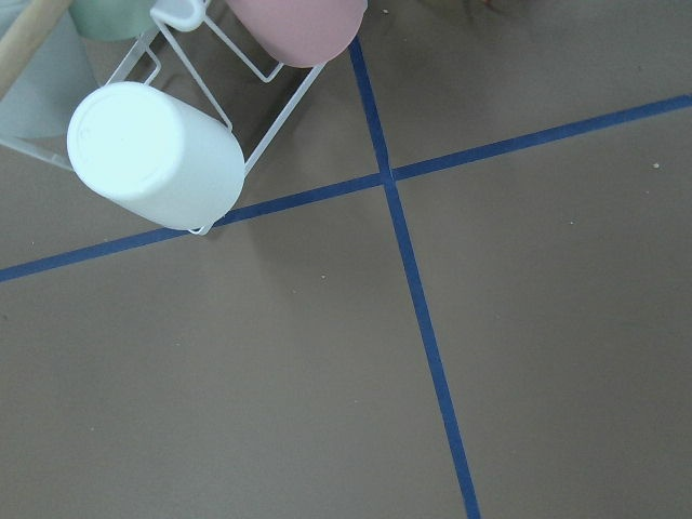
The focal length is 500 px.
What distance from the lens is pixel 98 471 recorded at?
41.4 centimetres

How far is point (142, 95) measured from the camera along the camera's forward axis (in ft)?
0.794

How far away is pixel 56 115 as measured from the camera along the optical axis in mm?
300

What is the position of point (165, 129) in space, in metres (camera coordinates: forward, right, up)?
(0.242, -0.087, 0.064)

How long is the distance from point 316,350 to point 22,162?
0.296m

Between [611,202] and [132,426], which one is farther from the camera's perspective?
[132,426]

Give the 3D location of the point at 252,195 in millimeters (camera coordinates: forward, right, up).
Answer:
(409, -76, 54)

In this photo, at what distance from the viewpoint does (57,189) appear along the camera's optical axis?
1.382ft

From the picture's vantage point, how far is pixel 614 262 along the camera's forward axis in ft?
1.266

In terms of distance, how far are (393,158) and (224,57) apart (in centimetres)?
16.2

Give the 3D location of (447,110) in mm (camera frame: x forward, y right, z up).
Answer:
(398, 80, 120)

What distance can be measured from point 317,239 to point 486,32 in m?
0.211

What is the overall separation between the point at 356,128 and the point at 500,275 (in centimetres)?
16.3

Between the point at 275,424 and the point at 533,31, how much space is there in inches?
14.69

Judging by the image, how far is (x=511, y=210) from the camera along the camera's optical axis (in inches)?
15.45

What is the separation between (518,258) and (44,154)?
0.333 meters

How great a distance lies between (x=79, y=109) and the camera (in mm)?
242

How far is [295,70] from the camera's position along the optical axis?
40.6 centimetres

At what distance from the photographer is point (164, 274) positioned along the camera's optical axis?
413mm

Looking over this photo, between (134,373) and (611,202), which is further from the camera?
(134,373)
